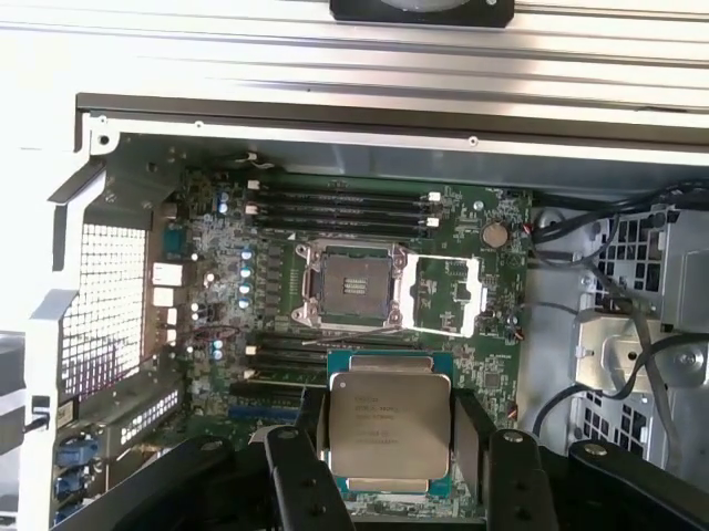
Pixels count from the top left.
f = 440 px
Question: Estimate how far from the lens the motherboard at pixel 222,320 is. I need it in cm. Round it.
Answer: 37 cm

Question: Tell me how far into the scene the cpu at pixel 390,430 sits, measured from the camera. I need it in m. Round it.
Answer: 0.16 m

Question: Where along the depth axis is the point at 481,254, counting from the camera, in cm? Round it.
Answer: 37 cm

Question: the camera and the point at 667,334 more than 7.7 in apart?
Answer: Yes

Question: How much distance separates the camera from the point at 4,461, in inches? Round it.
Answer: 16 in

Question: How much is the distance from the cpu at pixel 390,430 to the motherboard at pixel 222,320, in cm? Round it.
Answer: 25 cm

